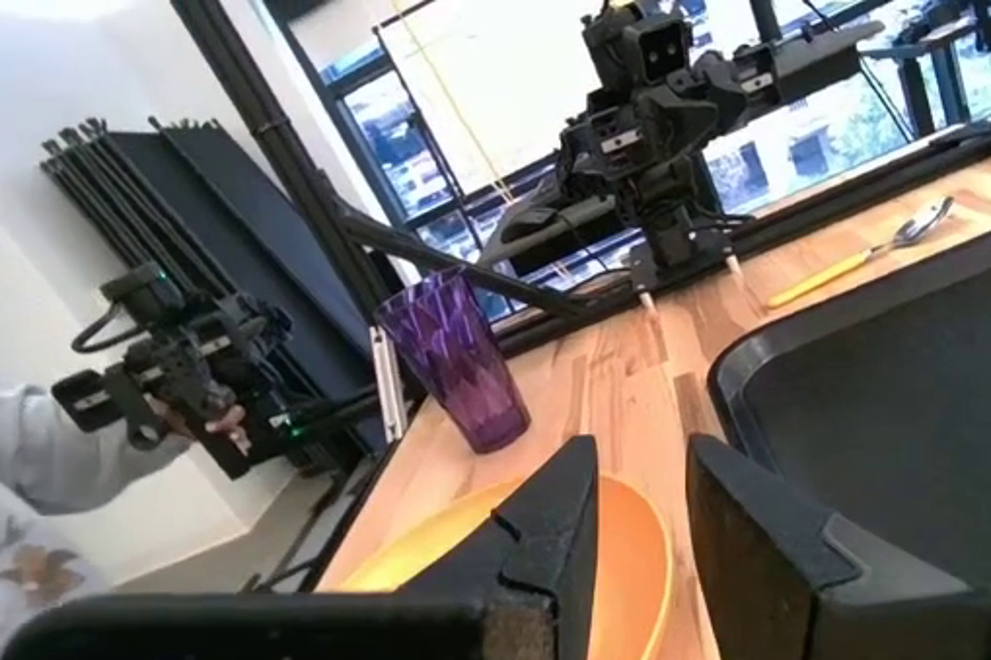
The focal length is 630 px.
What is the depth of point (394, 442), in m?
0.715
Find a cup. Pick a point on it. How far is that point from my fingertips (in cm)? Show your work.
Where the fingertips would meet: at (650, 457), depth ≈ 10.9 cm
Cup: at (456, 361), depth ≈ 54.6 cm
Forward = object depth − fingertip depth = 54.6 − 10.9 = 43.7 cm
Right of the fingertips ≈ -12.6 cm
Down from the fingertips ≈ -0.9 cm
Distance = √(forward² + right² + down²) = √(43.7² + (-12.6)² + (-0.9)²) = 45.5 cm
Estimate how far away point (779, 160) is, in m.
3.163
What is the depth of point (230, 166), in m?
3.088
